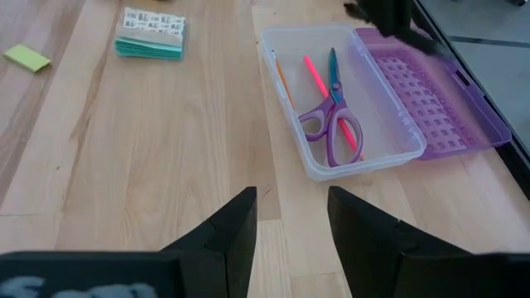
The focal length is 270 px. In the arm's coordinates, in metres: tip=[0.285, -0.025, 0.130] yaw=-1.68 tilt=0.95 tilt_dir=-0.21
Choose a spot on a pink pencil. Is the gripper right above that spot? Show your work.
Pink pencil: at (315, 79)
Spot straight below the gripper: (255, 263)
Gap right in the image ≈ 0.071 m
Gap up in the image ≈ 0.224 m
Image right, in the arm's axes = (cos(yaw), sin(yaw)) = (cos(-1.68), sin(-1.68)) = (-0.109, -0.994)
Image up, in the arm's axes = (-sin(yaw), cos(yaw)) = (0.994, -0.109)
Move = gap right * image right + gap up * image up = 0.071 * (-0.109, -0.994) + 0.224 * (0.994, -0.109) = (0.215, -0.095) m
New position = tip + move = (0.285, -0.025) + (0.215, -0.095) = (0.500, -0.120) m
Length of the move = sqrt(0.215^2 + (-0.095)^2) = 0.235 m
Lined up (within 0.02 m)? 0.235 >= 0.02, so no
